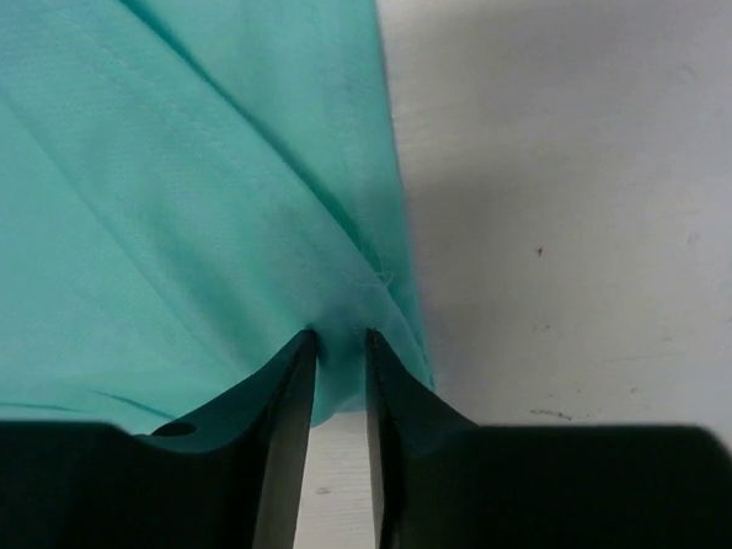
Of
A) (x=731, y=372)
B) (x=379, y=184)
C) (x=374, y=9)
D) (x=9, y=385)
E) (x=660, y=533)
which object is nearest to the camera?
(x=660, y=533)

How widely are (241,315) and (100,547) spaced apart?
0.406ft

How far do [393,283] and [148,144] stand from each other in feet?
0.257

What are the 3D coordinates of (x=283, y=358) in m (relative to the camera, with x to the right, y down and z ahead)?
(-0.020, 0.020, 0.116)

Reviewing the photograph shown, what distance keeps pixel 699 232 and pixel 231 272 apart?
0.134 meters

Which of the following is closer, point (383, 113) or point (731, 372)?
point (383, 113)

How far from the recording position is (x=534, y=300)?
147 mm

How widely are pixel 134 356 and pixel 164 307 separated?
0.091 ft

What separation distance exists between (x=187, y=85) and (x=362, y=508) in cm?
18.0

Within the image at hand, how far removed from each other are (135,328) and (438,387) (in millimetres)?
107

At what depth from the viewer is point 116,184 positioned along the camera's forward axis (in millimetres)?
135

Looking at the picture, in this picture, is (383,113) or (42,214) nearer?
(383,113)

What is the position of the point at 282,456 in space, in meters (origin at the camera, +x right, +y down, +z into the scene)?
(-0.016, 0.034, 0.090)

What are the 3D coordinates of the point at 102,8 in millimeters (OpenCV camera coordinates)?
(-61, -61, 111)

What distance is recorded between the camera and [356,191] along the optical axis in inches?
5.20

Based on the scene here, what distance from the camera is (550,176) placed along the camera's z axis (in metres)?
0.127

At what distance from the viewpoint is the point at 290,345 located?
0.418 ft

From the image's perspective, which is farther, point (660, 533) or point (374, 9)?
point (374, 9)

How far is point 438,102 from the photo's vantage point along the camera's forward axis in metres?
0.120

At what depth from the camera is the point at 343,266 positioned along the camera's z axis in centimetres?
14.2

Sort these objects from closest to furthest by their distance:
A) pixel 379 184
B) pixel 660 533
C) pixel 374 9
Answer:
pixel 660 533
pixel 374 9
pixel 379 184

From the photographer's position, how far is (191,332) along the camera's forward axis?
161 mm

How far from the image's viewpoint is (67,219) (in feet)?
0.474
